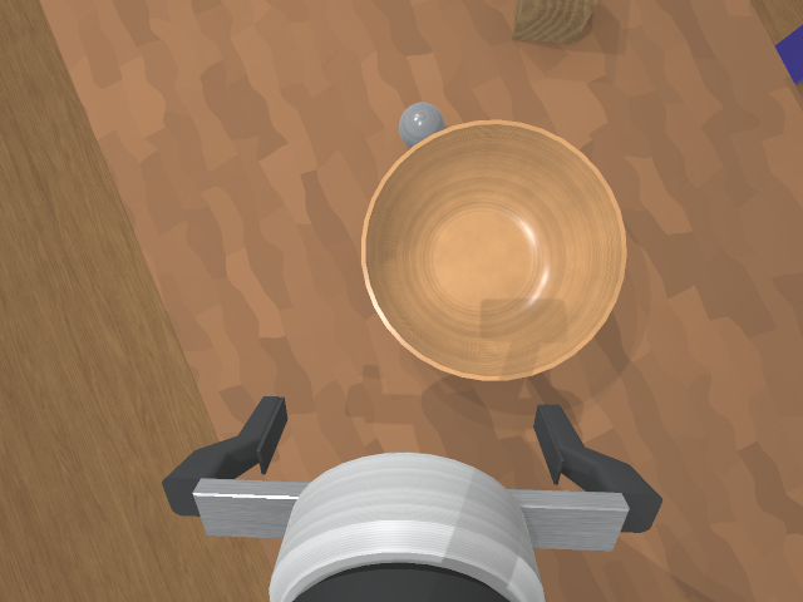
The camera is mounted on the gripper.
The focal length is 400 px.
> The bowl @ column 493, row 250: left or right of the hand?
Right.
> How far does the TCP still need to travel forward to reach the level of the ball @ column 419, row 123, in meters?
0.186 meters.
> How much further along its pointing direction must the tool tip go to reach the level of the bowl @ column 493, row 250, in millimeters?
169 millimeters.
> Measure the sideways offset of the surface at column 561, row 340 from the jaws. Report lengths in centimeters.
10.1 centimeters right.
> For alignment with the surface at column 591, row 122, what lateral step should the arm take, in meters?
0.138 meters right.
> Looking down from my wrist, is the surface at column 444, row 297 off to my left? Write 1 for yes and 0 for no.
0
